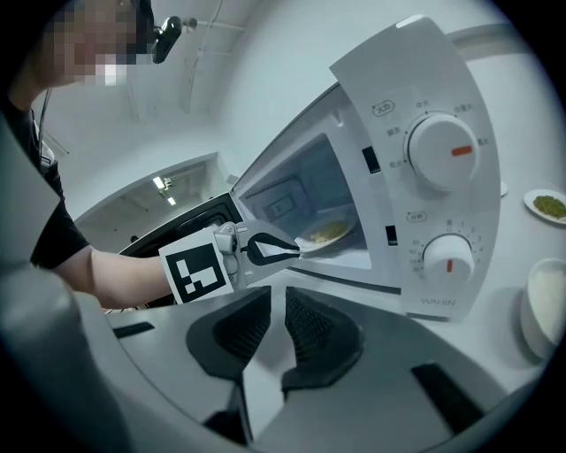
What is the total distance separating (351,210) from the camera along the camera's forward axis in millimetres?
361

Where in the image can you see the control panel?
(442, 178)

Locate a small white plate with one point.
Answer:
(327, 234)

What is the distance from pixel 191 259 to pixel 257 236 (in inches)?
4.12

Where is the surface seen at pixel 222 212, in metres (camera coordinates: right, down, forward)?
(-0.157, -0.027, 0.341)

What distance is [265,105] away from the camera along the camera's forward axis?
4.075 feet

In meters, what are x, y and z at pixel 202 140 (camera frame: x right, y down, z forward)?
(-1.435, -1.499, 2.001)

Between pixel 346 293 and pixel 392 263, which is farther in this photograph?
pixel 346 293

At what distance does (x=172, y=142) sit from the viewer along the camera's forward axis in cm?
171.1

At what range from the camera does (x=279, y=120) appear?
1.244 meters

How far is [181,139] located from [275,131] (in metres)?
1.769

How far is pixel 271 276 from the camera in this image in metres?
0.355

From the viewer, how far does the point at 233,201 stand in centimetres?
35.3

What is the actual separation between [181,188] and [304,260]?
6.310 m

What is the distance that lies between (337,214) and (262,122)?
5.367 ft

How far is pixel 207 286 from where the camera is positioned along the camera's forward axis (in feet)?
0.419

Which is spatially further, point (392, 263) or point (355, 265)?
point (355, 265)

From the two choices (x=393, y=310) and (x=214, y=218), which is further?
(x=214, y=218)

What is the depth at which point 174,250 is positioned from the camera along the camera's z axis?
11.5cm
